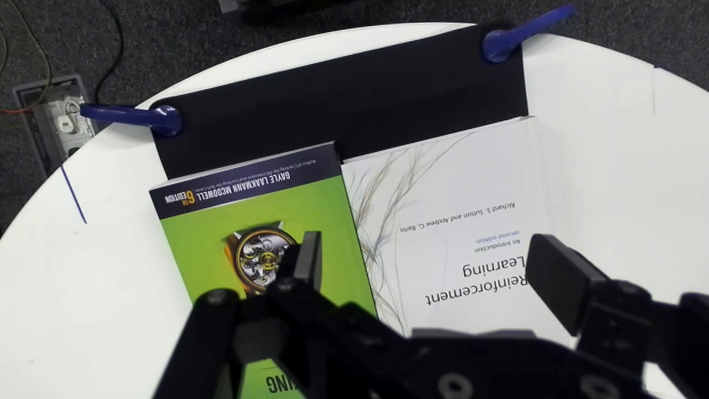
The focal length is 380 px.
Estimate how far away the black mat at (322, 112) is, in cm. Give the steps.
Physical size: about 37.2 cm
Edges: (158, 151), (522, 65)
Size in the image = sqrt((522 - 158)^2 + (151 - 65)^2) = 374 px
Distance from the camera = focal length * physical size / size in the image = 380 * 37.2 / 374 = 37.8 cm
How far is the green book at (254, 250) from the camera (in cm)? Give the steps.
Physical size: about 17.2 cm
Edges: (179, 269), (354, 227)
Size in the image = sqrt((354 - 179)^2 + (269 - 227)^2) = 180 px
Distance from the camera = focal length * physical size / size in the image = 380 * 17.2 / 180 = 36.3 cm
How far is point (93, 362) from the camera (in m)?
0.45
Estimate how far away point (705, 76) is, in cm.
107.8
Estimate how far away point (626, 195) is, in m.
0.39
